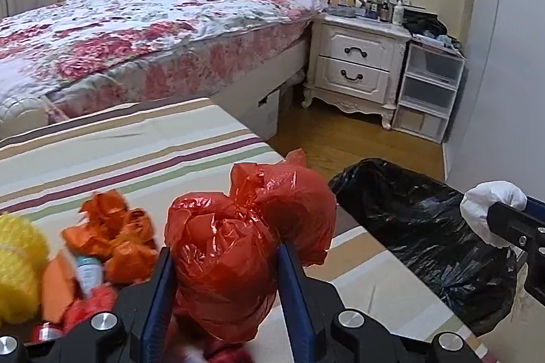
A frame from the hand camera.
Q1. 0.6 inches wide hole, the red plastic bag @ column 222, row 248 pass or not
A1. No

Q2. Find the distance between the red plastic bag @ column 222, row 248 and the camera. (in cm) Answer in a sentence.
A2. The estimated depth of the red plastic bag @ column 222, row 248 from the camera is 10 centimeters.

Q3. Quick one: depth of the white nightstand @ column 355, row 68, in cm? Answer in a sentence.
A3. The depth of the white nightstand @ column 355, row 68 is 168 centimeters.

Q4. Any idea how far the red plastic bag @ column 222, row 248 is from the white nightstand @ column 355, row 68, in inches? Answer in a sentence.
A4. As the crow flies, the red plastic bag @ column 222, row 248 to the white nightstand @ column 355, row 68 is 72 inches.

